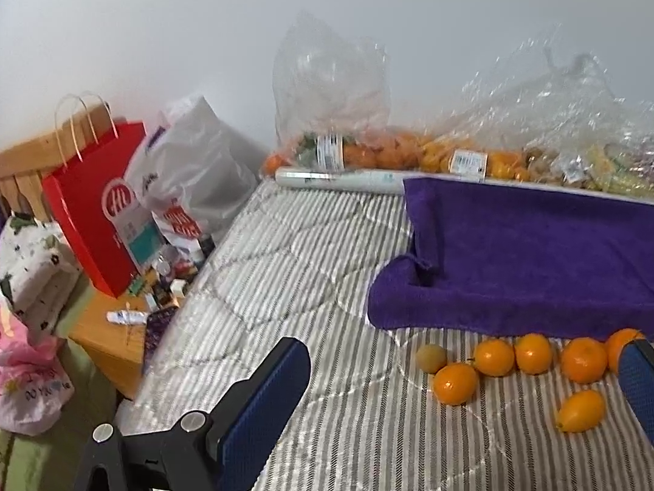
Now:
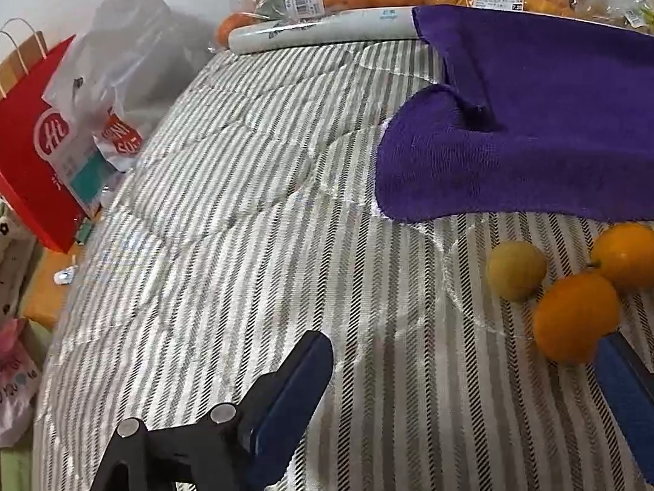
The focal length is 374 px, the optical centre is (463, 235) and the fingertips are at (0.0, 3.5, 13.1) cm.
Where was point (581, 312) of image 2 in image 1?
[454, 380]
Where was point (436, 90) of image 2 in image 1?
[403, 258]
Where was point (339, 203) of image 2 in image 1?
[348, 314]
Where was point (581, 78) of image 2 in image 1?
[514, 234]
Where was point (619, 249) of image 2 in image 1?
[486, 352]
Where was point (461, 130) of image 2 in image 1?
[412, 286]
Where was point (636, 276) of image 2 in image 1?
[494, 367]
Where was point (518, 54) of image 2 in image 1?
[470, 217]
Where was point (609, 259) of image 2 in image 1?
[480, 357]
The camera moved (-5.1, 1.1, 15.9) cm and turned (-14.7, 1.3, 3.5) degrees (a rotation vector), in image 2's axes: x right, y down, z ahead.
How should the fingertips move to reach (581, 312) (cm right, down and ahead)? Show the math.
Same point in image 1: (454, 380)
Lens distortion: small
Corrected for the turn = (454, 380) rotated by (14.7, -1.3, -3.5) degrees = (452, 278)
Disparity in x = 452 - 581 = -129 px
Pixels from centre = 452 - 463 = -11 px
Depth = (focal length · move right - pixels from centre · move ahead) / disparity = (374 · (-5.1) - (-11) · 15.9) / (-129) = (-1907.4 - (-174.9)) / (-129) = -1732.5 / (-129) = 13.4 cm
Right of the camera ≈ 4.5 cm
Down from the camera ≈ 2.9 cm
Offset = (right, down, depth) - fingertips = (4.5, 2.9, 13.4) - (0.0, 3.5, 13.1) = (4.5, -0.6, 0.3) cm
Between the fingers? maybe
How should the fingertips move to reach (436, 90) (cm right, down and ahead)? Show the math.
Same point in image 1: (403, 258)
Lens distortion: too large to triangulate
Depth by eye ≈ 18.3 cm
Right of the camera ≈ -1.4 cm
Down from the camera ≈ -7.5 cm
Offset = (right, down, depth) - fingertips = (-1.4, -7.5, 18.3) - (0.0, 3.5, 13.1) = (-1.4, -11.0, 5.2) cm
Between the fingers? no
